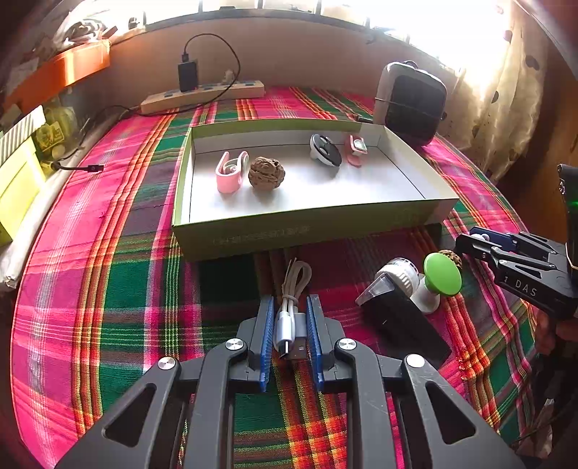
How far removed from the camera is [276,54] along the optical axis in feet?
1.280

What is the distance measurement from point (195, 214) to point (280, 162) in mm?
105

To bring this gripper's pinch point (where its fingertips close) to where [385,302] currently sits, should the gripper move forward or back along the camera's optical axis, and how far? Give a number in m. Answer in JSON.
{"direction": "back", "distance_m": 0.021}

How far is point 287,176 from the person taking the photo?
0.674 feet

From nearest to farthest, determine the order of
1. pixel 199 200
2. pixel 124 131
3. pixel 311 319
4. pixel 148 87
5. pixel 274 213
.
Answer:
1. pixel 311 319
2. pixel 274 213
3. pixel 199 200
4. pixel 124 131
5. pixel 148 87

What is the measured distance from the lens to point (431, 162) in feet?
0.936

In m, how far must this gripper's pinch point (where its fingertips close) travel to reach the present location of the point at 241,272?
0.037

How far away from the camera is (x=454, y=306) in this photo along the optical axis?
0.138 m

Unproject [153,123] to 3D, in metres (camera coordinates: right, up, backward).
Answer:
(-0.231, 0.207, -0.286)

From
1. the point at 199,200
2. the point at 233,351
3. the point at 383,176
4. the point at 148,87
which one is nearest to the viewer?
the point at 233,351

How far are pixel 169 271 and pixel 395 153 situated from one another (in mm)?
279

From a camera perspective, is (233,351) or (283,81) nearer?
(233,351)

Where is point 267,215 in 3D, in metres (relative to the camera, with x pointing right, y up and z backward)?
(-0.012, 0.017, -0.125)

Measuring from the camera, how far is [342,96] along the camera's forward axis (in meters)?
0.459

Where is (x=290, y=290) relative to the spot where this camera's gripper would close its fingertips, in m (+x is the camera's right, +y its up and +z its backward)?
(0.001, 0.008, 0.005)

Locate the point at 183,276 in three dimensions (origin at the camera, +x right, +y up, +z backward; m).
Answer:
(-0.070, -0.021, -0.135)

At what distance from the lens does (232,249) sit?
14.2cm

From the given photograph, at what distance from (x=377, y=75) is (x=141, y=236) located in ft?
2.221

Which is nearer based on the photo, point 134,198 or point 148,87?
point 134,198

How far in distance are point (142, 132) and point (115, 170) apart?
112 millimetres

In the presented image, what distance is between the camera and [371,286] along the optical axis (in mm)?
119

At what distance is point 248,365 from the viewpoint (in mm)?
70

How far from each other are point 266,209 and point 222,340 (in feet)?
0.346

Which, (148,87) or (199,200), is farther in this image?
(148,87)

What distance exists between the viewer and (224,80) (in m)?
0.362

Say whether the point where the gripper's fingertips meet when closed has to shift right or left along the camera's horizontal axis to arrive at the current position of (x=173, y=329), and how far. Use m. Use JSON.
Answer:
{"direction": "left", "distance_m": 0.069}

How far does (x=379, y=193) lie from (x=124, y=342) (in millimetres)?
249
